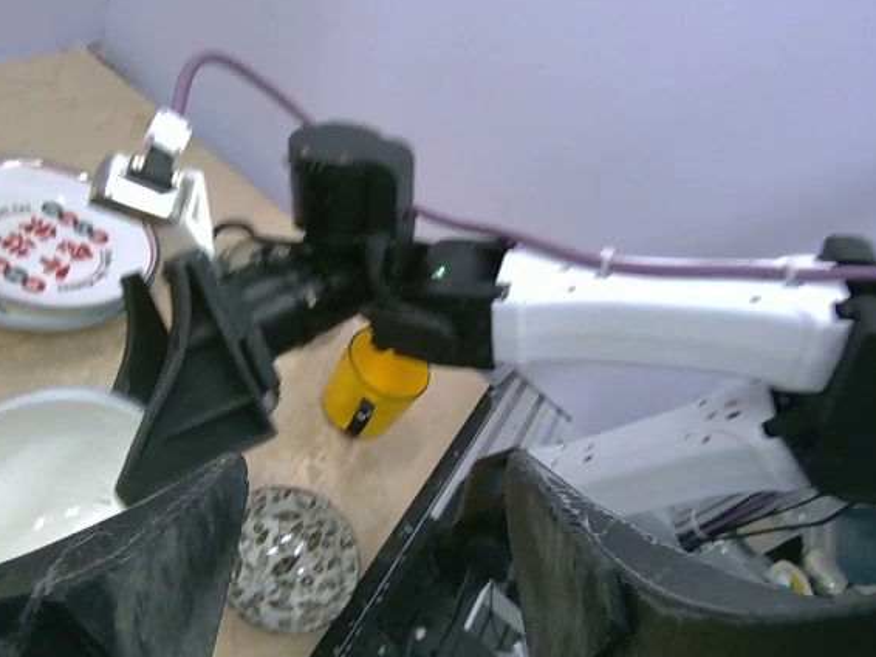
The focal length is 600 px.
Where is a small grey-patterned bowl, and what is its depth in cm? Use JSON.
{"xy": [297, 568], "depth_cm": 50.9}
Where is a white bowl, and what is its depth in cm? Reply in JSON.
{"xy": [22, 479], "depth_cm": 29.0}
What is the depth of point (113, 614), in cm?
7.8
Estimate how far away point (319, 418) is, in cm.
62.5
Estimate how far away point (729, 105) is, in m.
0.541
